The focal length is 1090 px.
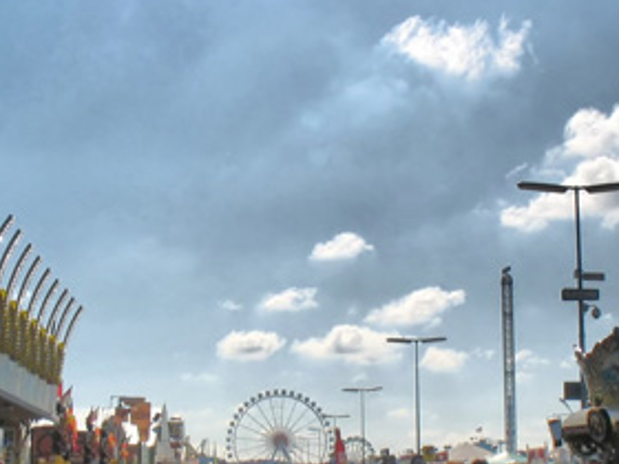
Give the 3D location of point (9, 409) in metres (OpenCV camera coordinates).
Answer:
(-9.14, 5.45, 33.41)

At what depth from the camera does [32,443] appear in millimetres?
36013

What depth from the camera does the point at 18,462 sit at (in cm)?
3530

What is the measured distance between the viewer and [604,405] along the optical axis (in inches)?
1250

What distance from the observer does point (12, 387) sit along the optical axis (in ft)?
94.9

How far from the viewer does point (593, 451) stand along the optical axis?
34.3m

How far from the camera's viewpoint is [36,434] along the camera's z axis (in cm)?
3518

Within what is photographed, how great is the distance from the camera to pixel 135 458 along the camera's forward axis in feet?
241

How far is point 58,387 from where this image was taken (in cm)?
3806

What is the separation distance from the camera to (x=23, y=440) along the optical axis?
120 ft
